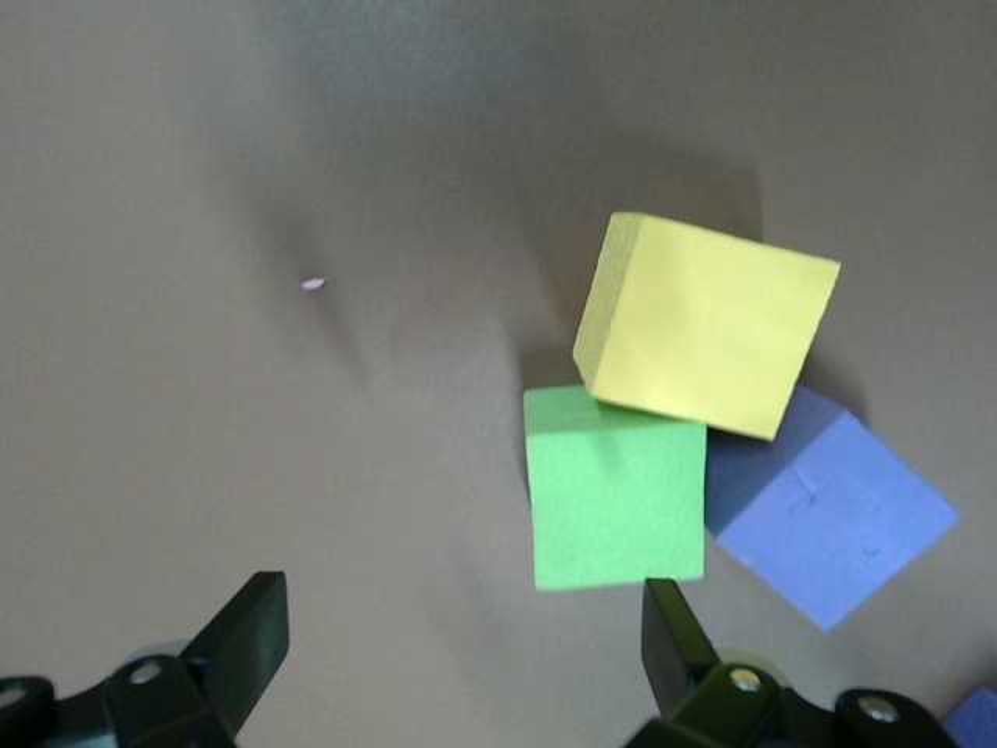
Moving the center of a region of interest from the purple cube at (827, 507) over to the green block at (614, 485), is the horizontal move to the right or left?
Options: left | right
left
Splitting the image with a vertical line between the purple cube at (827, 507) and the green block at (614, 485), is the green block at (614, 485) in the right or left part?
Options: right | left
left
